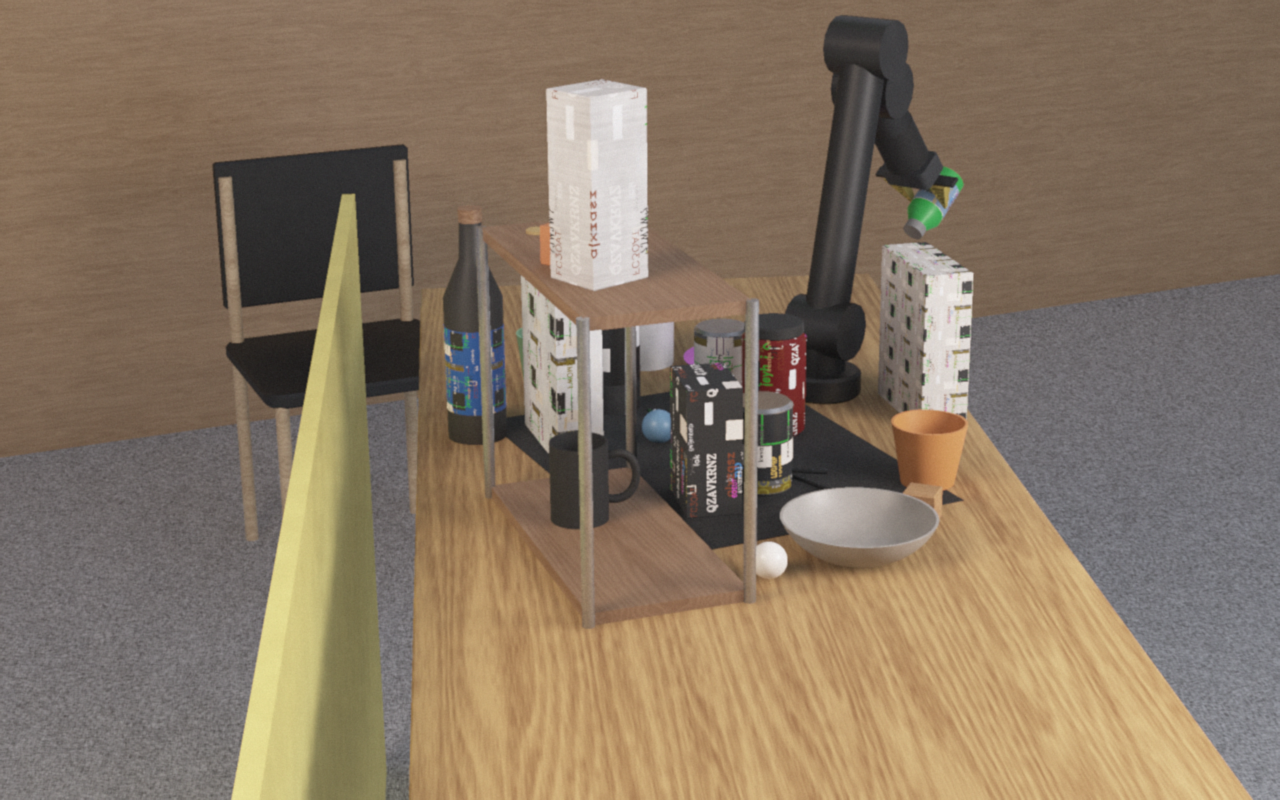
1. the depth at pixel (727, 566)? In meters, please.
2.25
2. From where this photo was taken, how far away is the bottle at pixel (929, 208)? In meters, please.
2.96
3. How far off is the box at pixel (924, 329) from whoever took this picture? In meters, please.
2.64
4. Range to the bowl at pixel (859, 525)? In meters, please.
2.37
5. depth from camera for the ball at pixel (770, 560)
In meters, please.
2.23
